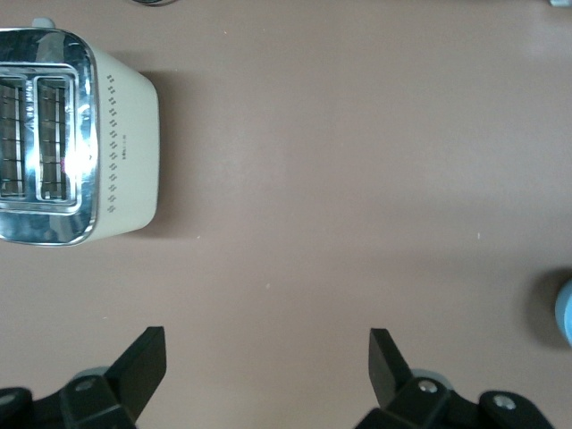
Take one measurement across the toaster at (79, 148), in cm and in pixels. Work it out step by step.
True size ≈ 23.5 cm
Edge pixels: (79, 37), (79, 242)
Apparent size = 242 - 37 = 205 px
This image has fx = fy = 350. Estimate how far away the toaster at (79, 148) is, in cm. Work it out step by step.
Depth = focal length × true size / apparent size = 350 × 23.5 / 205 = 40.1 cm
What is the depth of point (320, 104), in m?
0.538
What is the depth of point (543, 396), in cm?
54.9
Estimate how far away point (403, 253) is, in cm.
54.8
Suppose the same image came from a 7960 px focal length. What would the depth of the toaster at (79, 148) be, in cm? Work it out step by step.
Depth = focal length × true size / apparent size = 7960 × 23.5 / 205 = 912.5 cm
